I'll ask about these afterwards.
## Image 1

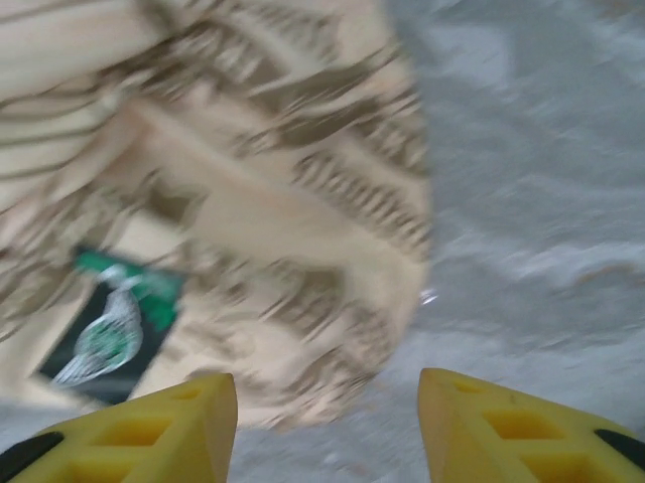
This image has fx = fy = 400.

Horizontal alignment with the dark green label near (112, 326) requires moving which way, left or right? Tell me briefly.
The dark green label near (112, 326)? left.
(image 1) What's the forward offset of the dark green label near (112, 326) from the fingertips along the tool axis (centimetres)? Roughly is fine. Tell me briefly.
Close to 5 centimeters.
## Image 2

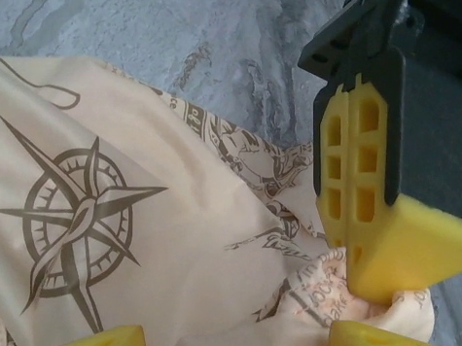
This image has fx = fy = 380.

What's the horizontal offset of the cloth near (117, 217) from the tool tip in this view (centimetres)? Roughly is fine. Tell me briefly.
6 centimeters to the left or so.
